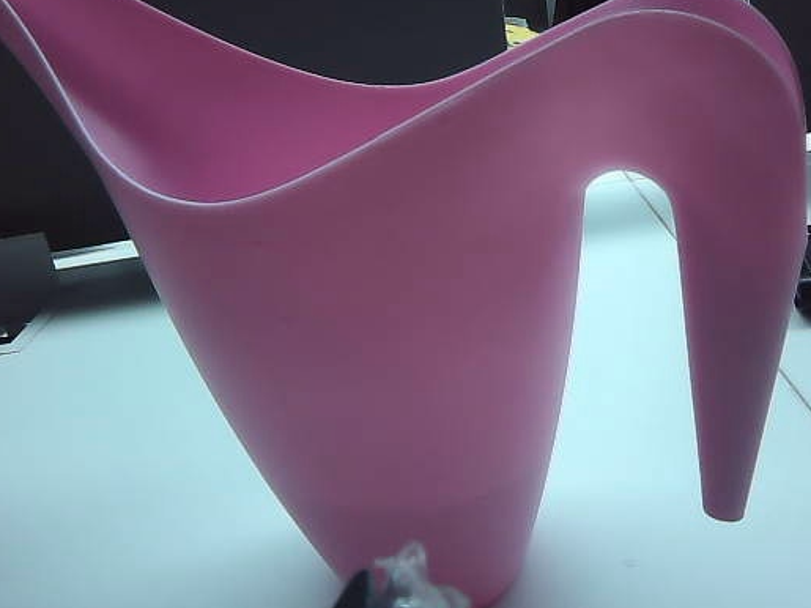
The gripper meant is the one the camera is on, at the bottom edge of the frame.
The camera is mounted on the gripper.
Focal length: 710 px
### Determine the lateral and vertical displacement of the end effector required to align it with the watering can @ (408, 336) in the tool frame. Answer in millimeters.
Left 3 mm; down 23 mm

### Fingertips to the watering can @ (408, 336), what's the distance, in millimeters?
Approx. 95 mm

